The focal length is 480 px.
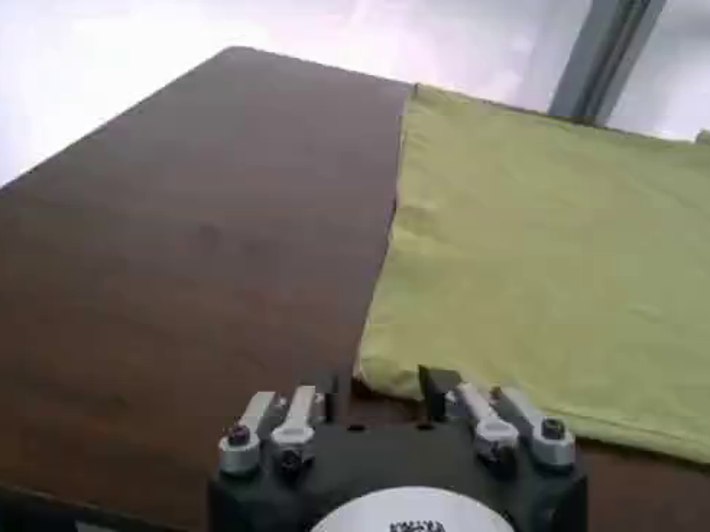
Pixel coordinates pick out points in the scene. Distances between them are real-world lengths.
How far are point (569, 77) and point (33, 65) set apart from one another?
93.2cm

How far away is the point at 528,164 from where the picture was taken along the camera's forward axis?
18.70 inches

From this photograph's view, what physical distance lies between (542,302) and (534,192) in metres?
0.16

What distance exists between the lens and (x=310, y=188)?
1.247ft

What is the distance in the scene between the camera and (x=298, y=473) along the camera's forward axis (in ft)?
0.40

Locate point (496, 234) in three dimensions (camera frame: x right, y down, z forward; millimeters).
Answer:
(108, -24, 364)

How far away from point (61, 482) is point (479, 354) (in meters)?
0.20

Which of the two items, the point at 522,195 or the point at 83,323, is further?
the point at 522,195

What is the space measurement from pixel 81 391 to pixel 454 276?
0.719 feet

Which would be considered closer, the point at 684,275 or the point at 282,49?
the point at 684,275

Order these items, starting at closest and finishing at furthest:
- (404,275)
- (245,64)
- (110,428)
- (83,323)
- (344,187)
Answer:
(110,428) → (83,323) → (404,275) → (344,187) → (245,64)

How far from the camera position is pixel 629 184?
47.0 cm

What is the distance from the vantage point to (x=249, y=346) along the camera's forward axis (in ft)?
0.80

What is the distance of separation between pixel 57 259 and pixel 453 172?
319 mm

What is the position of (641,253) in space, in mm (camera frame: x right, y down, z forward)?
(225, -10, 370)

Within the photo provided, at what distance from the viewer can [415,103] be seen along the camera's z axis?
568mm

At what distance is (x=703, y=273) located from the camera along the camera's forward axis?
1.181 feet

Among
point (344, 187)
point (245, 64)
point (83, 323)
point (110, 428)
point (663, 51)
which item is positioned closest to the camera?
point (110, 428)

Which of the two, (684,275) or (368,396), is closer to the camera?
(368,396)

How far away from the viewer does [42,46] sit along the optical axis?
32.92 inches

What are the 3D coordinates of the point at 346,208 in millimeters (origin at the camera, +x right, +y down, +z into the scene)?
(-6, -43, 364)

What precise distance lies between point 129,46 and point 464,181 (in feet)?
2.26

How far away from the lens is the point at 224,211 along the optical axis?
338 millimetres
